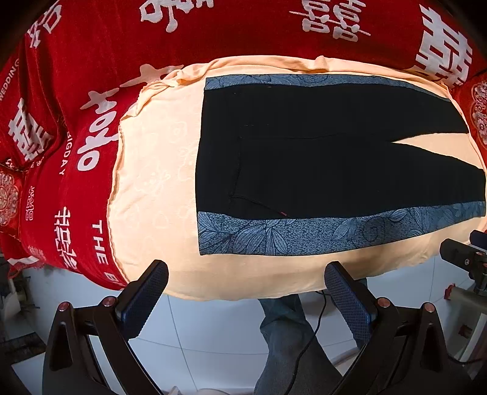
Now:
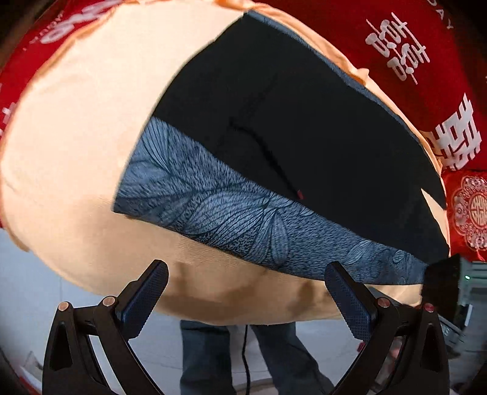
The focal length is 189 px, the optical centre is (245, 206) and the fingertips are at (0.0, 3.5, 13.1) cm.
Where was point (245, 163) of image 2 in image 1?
[246, 210]
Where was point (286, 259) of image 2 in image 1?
[287, 249]
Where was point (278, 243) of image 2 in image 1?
[278, 243]
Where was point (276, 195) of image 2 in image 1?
[269, 220]
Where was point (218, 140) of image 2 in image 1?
[228, 206]
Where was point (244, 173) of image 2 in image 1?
[247, 218]
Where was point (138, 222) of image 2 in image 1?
[214, 255]
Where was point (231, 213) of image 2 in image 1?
[250, 238]
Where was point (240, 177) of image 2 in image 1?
[247, 221]
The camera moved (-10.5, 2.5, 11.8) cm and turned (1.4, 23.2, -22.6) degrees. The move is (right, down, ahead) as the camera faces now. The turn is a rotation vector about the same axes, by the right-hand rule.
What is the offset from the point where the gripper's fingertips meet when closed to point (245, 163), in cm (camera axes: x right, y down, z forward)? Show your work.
Match in image 1: (246, 210)
Lens distortion: small
Without the rotation = (246, 210) rotated by (-1.4, -23.2, 22.6) degrees = (165, 199)
Disparity in x = 165 - 245 = -80 px
Pixels from centre = 165 - 245 = -80 px
Depth = (focal length * move right - pixels from centre * move ahead) / disparity = (189 * (-10.5) - (-80) * 11.8) / (-80) = (-1984.5 - (-944)) / (-80) = -1040.5 / (-80) = 13.0 cm
Right of the camera = (x - centre x) * depth / focal length = (245 - 245) * 13.0 / 189 = 0.0 cm
Down from the camera = (y - centre y) * depth / focal length = (163 - 206) * 13.0 / 189 = -3.0 cm
From the fingertips = (right, down, depth) - fingertips = (0.0, -3.0, 13.0) - (0.0, 3.5, 13.1) = (0.0, -6.5, -0.1) cm
Would the fingertips close on that exact spot? no
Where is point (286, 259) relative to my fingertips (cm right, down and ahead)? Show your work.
Match in image 1: (287, 249)
Lens distortion: small
Without the rotation = (287, 249) rotated by (-1.4, -23.2, 22.6) degrees = (190, 252)
Disparity in x = 190 - 286 = -96 px
Pixels from centre = 190 - 245 = -55 px
Depth = (focal length * move right - pixels from centre * move ahead) / disparity = (189 * (-10.5) - (-55) * 11.8) / (-96) = (-1984.5 - (-649)) / (-96) = -1335.5 / (-96) = 13.9 cm
Right of the camera ~ 3.2 cm
Down from the camera ~ 4.1 cm
From the fingertips = (right, down, depth) - fingertips = (3.2, 4.1, 13.9) - (0.0, 3.5, 13.1) = (3.2, 0.6, 0.8) cm
Would the fingertips close on that exact spot? maybe
